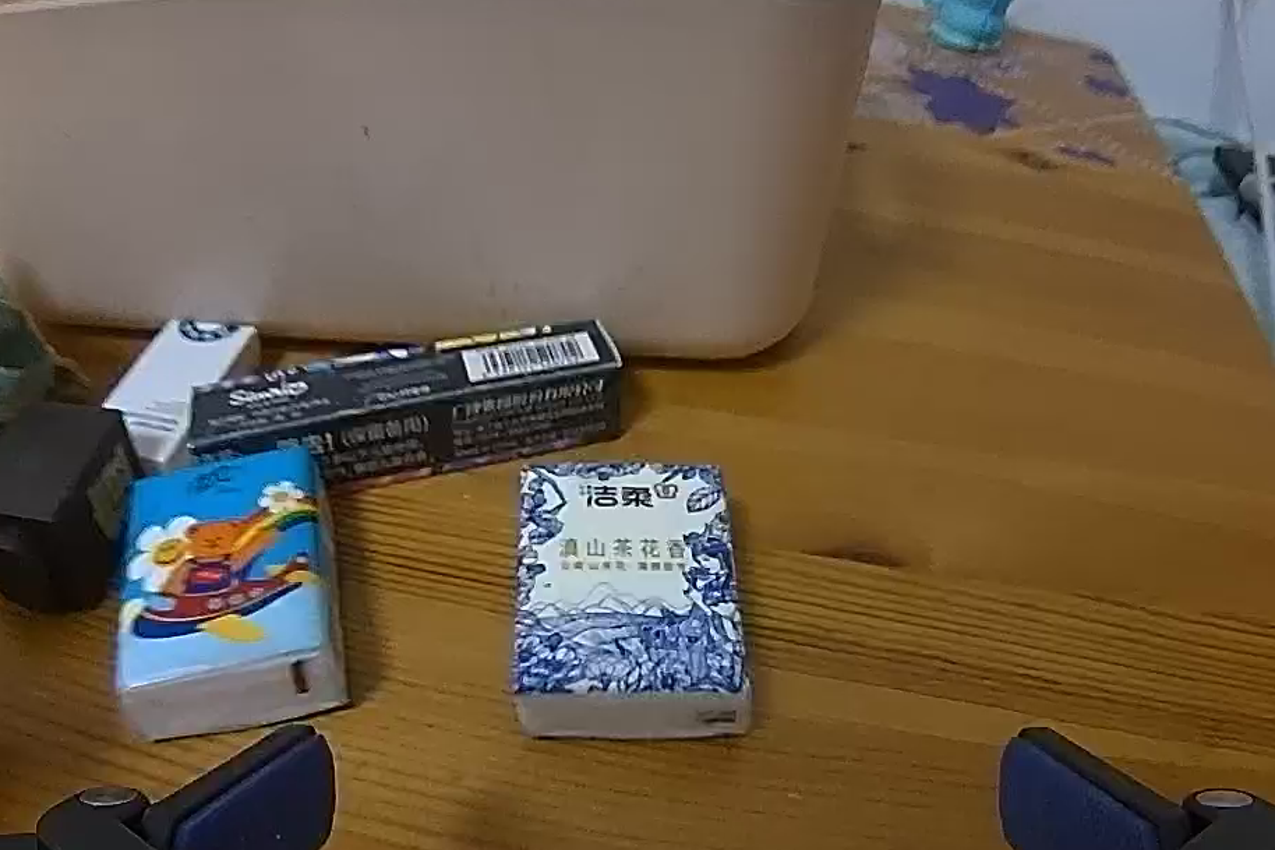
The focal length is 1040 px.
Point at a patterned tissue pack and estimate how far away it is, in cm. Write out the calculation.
Location: (629, 609)
Edges: (516, 600), (738, 600)
Size in the image = 738 − 516 = 222 px
Physical size ≈ 4.6 cm
Distance from the camera = focal length × physical size ÷ size in the image = 1040 × 4.6 ÷ 222 = 21.5 cm
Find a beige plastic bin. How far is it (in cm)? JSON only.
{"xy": [296, 92], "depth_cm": 22.8}
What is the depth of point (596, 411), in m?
0.28
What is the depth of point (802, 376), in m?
0.31
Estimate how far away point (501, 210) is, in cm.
25.7
